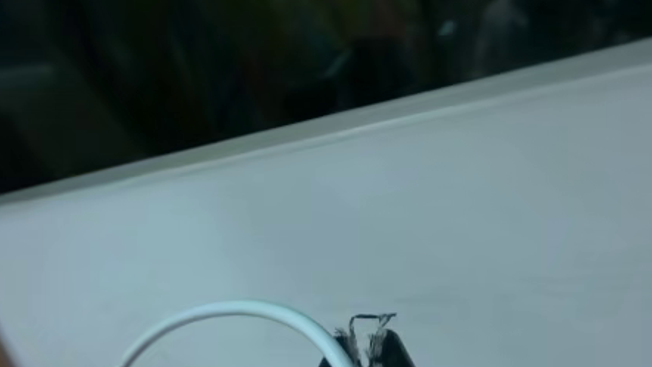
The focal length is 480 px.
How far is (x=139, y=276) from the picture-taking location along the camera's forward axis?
0.754 meters

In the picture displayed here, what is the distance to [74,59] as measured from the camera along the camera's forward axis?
828mm

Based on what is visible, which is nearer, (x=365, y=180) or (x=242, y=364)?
(x=365, y=180)

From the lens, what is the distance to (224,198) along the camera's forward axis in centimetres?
63.6

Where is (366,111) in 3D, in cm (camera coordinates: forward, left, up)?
(56.3, -4.9, 8.4)

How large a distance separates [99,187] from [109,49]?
0.840 feet

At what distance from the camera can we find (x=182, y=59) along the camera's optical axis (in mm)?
792

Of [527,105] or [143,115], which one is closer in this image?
[527,105]

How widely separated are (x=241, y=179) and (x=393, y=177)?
0.199 meters

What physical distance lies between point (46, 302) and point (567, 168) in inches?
34.59

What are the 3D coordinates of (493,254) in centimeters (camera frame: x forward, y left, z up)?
(51.9, -18.7, -7.9)

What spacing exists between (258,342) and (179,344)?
0.156m

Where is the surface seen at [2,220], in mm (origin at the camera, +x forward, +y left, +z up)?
(845, 553, -64)

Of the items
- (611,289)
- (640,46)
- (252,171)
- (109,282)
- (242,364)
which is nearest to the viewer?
(640,46)

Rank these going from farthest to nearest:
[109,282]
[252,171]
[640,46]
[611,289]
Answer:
[109,282]
[252,171]
[611,289]
[640,46]

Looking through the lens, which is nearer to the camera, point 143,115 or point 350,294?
point 350,294

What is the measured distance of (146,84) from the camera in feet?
2.723

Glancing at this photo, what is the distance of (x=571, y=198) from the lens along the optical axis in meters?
0.468

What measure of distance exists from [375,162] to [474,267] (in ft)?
0.538

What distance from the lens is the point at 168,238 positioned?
2.303 ft

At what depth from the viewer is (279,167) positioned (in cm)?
58.7

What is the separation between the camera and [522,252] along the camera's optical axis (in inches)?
19.89

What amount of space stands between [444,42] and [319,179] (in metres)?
0.258
